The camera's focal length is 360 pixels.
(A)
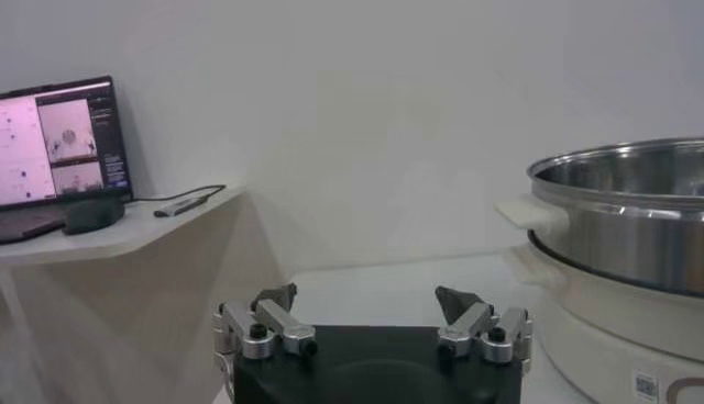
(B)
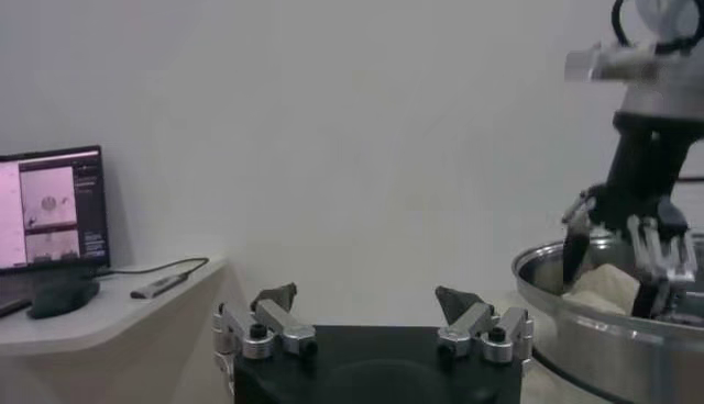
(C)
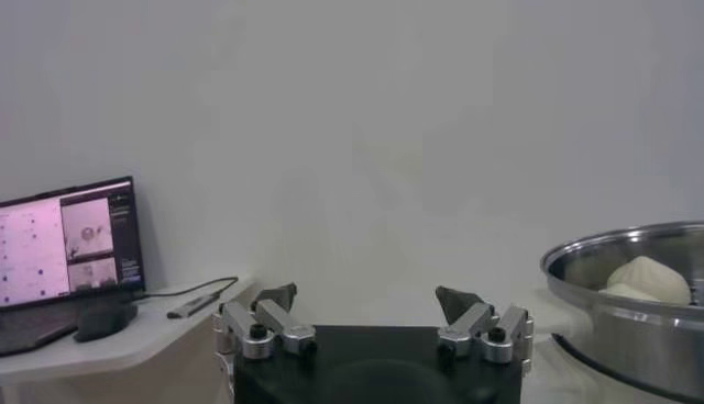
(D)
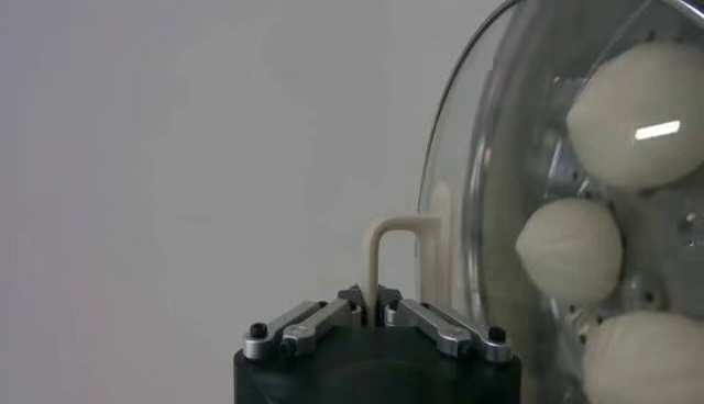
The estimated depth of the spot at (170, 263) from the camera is 50.3 cm.
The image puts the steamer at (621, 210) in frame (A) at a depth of 27.0 cm.
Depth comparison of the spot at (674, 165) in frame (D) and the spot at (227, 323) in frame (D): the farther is the spot at (227, 323) in frame (D).
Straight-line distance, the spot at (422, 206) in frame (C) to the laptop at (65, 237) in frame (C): 77.7 cm.
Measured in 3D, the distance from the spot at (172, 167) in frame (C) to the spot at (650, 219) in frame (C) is 94.6 cm.
